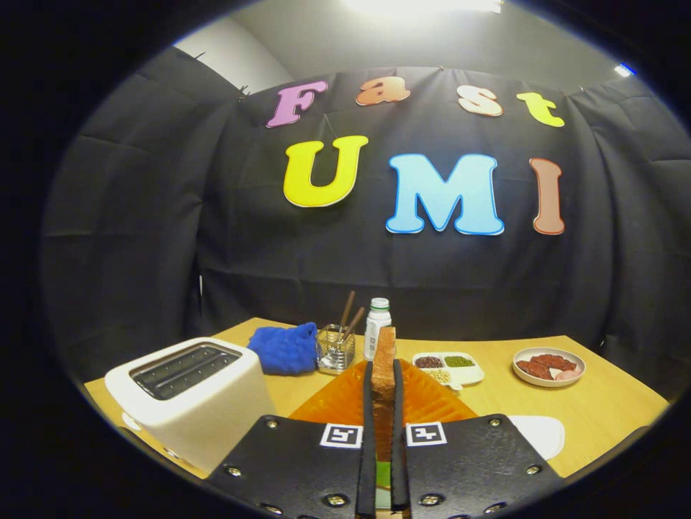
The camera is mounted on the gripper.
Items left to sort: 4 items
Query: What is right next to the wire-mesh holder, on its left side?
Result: A crumpled blue cloth is next to the holder on its left.
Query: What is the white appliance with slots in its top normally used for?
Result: Toasting bread
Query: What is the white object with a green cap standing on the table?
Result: A bottle
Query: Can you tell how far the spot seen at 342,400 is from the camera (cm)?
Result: about 9.1 cm
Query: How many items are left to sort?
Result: 4 items
